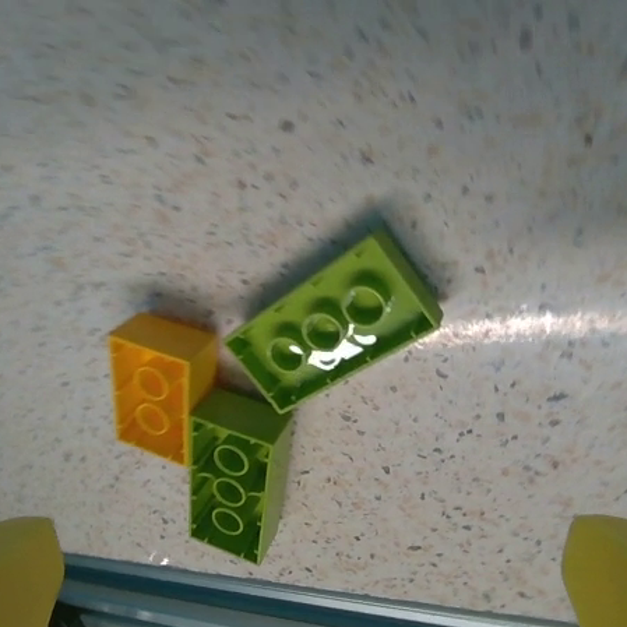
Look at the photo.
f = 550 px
Give me the range from the camera to the rail at (342, 619). Tell me briefly. Answer: Somewhere near 10.3 inches.
the depth at the orange brick at (162, 387)? Tell me briefly. Answer: It's 7.5 inches away.
on the wrist cam picture how far up or down is the rail at (342, 619) from where the fingers aim
Tell me briefly. Answer: Move 6.5 inches down.
